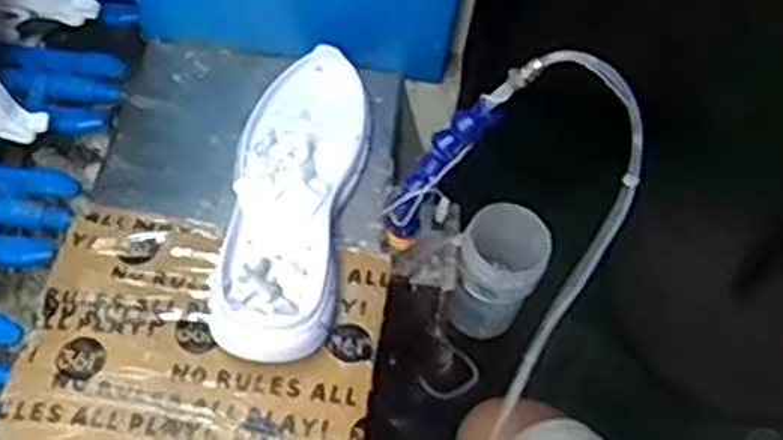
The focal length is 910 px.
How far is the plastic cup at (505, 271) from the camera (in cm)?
81.6
